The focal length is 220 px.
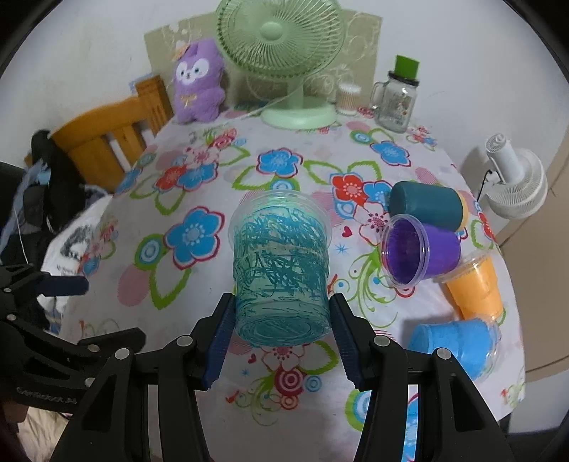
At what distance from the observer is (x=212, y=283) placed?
231 mm

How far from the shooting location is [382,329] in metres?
0.197

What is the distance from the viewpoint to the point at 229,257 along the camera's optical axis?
0.815 ft

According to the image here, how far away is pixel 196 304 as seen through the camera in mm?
218

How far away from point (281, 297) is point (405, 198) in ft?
0.695

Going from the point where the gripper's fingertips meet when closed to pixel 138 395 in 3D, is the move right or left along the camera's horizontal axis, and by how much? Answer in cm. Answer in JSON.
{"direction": "left", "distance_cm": 5.2}

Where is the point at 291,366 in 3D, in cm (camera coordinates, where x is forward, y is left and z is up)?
(18.3, -0.8, -11.7)

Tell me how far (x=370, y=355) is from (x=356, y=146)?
1.276 feet

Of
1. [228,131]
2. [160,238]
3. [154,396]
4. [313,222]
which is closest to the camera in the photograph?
[313,222]

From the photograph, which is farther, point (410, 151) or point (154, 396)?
point (410, 151)

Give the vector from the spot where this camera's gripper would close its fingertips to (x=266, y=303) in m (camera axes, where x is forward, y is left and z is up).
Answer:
(-0.029, 0.009, 0.008)

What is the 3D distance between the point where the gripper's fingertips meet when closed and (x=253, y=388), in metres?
0.112

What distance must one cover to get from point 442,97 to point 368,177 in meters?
0.481

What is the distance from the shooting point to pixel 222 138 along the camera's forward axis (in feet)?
1.306

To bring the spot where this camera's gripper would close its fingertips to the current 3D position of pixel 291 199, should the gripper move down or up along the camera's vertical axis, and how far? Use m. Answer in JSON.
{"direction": "up", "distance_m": 0.064}

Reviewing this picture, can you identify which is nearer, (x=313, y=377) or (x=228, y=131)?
(x=313, y=377)

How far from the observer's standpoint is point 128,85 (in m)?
0.398

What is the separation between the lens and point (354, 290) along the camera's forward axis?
0.730ft

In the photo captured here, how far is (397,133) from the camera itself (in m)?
0.411

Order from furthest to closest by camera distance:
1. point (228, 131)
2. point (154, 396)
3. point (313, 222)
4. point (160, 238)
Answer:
point (228, 131) > point (160, 238) > point (154, 396) > point (313, 222)

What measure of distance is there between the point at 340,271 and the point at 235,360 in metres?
0.145

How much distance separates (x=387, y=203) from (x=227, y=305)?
0.899 feet

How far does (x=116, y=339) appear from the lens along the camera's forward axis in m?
0.094

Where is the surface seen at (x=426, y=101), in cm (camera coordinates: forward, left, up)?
(43.7, -42.2, 41.6)

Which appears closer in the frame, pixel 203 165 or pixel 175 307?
pixel 175 307

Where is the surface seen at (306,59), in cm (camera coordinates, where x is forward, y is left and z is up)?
(25.4, -3.7, 29.2)

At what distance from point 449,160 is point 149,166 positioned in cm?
65.1
